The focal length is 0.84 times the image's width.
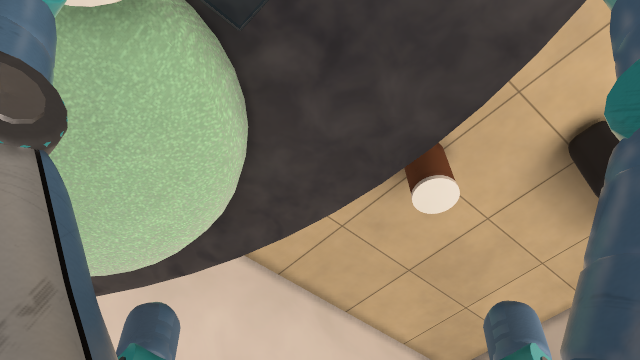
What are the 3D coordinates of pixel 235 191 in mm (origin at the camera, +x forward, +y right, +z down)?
(476, -74, 10)

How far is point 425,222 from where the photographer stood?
1.56 meters

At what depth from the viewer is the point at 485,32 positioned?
389 millimetres

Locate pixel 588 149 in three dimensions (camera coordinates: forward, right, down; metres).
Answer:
(1.304, 0.648, -0.074)

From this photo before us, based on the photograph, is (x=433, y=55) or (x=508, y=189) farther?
(x=508, y=189)

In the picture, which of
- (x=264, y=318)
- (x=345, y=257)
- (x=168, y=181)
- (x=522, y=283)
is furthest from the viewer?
(x=522, y=283)

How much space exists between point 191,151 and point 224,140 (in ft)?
0.09

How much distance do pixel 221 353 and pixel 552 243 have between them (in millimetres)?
1029

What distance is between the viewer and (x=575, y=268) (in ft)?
5.67

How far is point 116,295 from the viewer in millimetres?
1215

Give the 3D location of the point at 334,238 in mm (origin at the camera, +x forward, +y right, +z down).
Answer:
(1588, 43, 172)

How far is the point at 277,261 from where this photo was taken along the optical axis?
1642mm

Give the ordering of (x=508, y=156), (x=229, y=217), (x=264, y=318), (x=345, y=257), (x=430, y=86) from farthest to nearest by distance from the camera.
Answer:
(x=345, y=257) > (x=264, y=318) > (x=508, y=156) > (x=229, y=217) > (x=430, y=86)

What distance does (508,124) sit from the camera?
1352 mm

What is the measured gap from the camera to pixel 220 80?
1.228ft

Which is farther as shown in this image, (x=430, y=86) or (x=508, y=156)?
(x=508, y=156)

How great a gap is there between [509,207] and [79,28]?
1.41 m

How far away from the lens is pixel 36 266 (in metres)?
0.05

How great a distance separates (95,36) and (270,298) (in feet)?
4.39

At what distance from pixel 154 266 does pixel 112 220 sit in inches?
5.68

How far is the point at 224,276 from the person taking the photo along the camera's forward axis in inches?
59.15

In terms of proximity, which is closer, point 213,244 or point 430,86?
point 430,86

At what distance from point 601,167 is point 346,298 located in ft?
2.87
